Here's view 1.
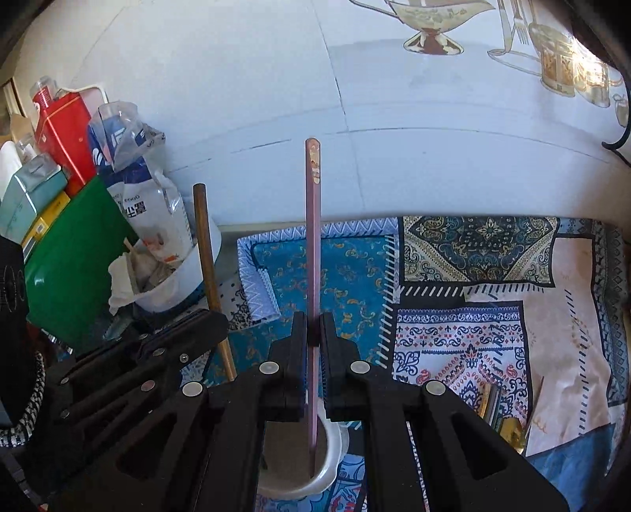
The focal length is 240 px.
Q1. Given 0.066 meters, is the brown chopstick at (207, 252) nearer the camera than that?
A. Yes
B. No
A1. B

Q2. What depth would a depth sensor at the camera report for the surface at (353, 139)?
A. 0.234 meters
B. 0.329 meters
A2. A

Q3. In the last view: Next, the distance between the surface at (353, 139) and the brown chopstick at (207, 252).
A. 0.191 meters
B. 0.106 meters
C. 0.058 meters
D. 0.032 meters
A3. A

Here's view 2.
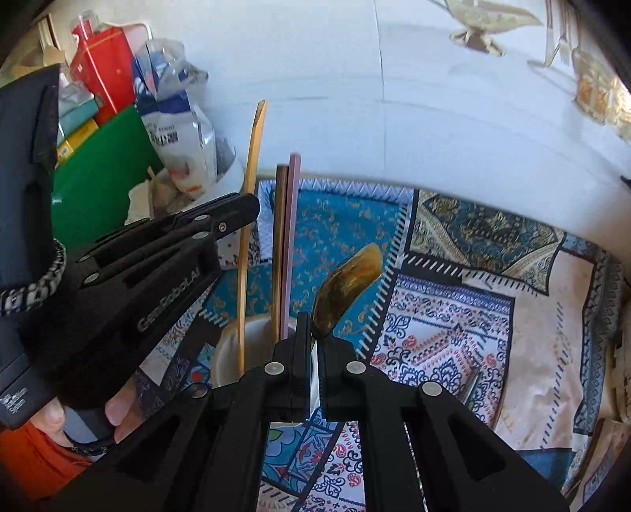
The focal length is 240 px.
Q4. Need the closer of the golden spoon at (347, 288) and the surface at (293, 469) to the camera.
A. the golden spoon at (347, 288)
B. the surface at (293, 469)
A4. A

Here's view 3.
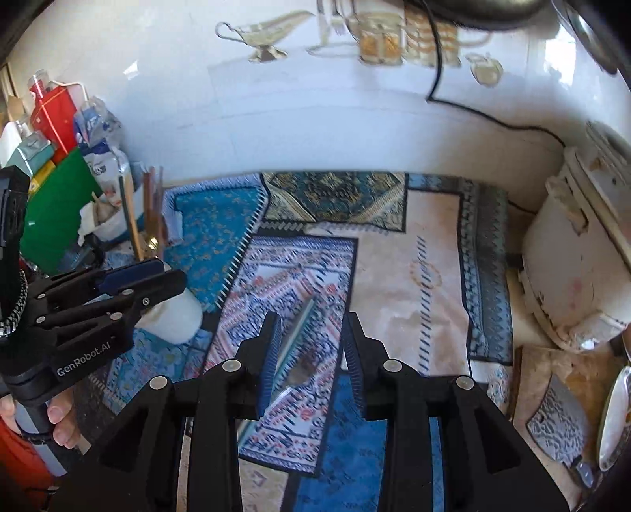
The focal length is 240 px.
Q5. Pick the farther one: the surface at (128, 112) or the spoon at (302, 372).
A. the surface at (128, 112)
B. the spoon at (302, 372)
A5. A

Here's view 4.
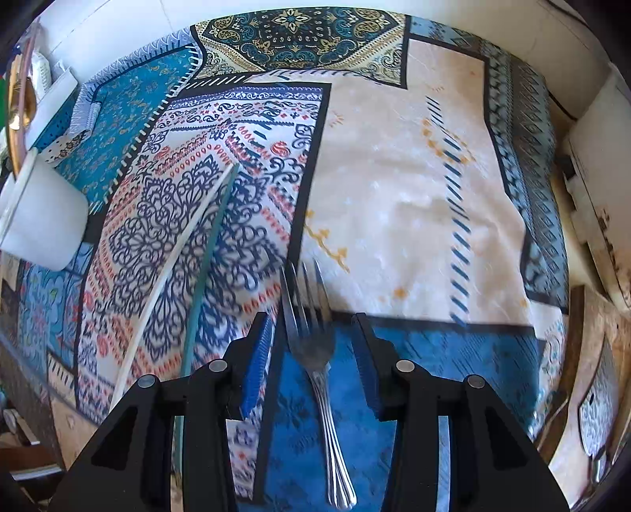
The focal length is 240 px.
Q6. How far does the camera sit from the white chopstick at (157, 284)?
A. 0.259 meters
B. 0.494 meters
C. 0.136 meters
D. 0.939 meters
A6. C

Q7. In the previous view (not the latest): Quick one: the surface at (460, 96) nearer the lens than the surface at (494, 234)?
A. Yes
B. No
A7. A

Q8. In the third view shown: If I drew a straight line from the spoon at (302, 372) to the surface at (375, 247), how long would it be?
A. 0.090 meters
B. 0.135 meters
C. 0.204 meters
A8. C

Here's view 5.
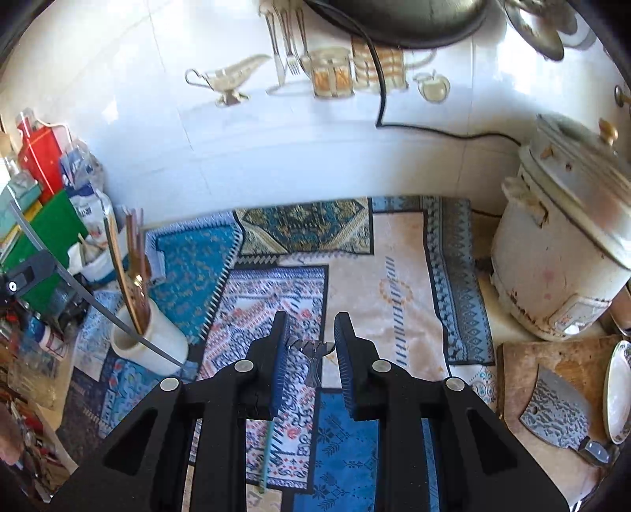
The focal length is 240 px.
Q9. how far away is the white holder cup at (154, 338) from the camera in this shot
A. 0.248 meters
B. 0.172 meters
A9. A

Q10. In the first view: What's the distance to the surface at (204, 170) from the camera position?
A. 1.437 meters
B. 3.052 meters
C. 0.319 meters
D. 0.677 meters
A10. C

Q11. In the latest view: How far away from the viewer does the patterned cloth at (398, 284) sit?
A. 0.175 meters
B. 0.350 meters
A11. B

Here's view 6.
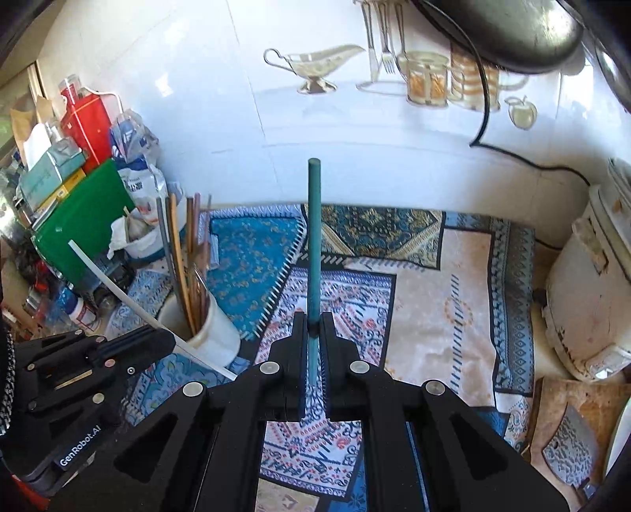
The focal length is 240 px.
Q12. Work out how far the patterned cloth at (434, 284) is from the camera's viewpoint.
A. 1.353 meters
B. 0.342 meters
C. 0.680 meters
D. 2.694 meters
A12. B

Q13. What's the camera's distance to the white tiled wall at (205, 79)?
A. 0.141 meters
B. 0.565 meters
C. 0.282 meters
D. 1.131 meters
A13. C

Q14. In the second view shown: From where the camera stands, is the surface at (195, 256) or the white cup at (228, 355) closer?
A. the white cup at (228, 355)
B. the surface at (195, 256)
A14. B

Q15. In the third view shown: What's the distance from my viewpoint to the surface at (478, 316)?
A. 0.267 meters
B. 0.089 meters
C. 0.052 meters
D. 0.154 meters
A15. A

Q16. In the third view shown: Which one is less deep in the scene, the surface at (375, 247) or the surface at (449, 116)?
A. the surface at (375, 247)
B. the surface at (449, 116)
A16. B

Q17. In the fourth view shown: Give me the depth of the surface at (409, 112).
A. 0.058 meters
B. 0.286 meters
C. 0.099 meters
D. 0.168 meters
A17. D

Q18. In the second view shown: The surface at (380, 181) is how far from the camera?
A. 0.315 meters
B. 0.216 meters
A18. A

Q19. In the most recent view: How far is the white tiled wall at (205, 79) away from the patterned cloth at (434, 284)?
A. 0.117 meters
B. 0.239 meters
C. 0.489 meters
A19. C

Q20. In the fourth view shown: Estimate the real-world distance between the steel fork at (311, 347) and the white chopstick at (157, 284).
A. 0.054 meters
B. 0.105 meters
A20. B

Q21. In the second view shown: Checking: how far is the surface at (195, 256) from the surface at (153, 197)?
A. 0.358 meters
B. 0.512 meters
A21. A

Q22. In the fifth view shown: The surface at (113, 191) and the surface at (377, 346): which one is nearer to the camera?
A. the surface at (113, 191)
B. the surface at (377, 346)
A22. B

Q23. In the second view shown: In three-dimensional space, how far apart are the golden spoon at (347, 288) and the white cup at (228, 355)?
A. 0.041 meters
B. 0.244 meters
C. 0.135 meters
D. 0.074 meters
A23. C

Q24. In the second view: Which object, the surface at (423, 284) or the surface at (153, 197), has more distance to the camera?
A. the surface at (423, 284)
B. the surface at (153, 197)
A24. B

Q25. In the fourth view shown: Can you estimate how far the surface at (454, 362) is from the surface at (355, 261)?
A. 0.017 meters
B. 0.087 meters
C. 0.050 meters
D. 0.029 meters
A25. B

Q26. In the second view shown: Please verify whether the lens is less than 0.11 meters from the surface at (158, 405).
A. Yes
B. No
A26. B

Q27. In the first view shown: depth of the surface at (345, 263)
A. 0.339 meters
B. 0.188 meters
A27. A

